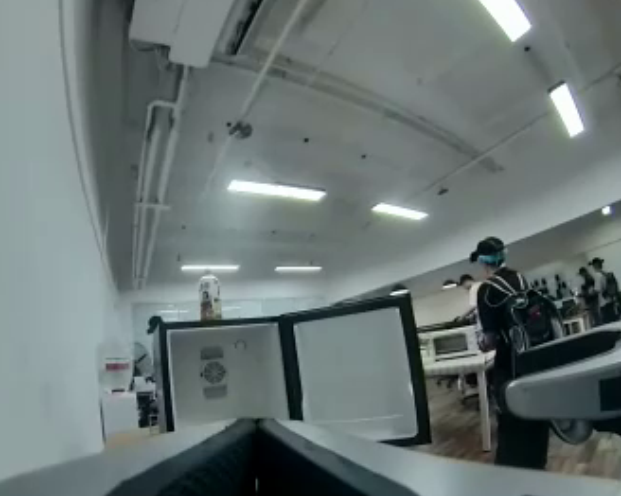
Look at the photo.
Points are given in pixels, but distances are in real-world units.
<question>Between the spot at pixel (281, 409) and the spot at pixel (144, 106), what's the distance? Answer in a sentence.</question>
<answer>The segment joining the spot at pixel (281, 409) and the spot at pixel (144, 106) has a length of 305.0 cm.</answer>
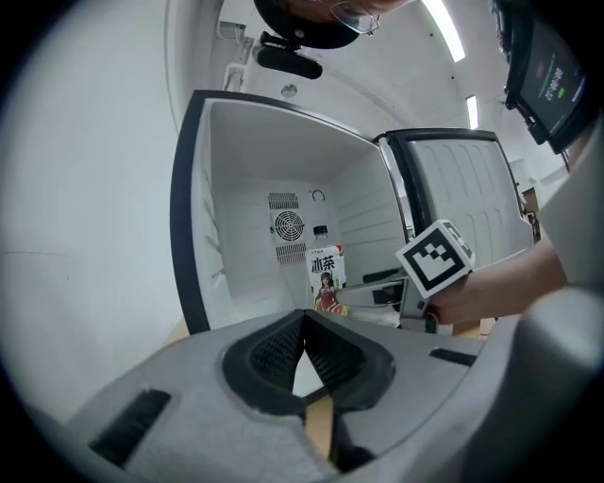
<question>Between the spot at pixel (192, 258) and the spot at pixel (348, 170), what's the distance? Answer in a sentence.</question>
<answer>The segment joining the spot at pixel (192, 258) and the spot at pixel (348, 170) has a length of 41.1 cm.</answer>
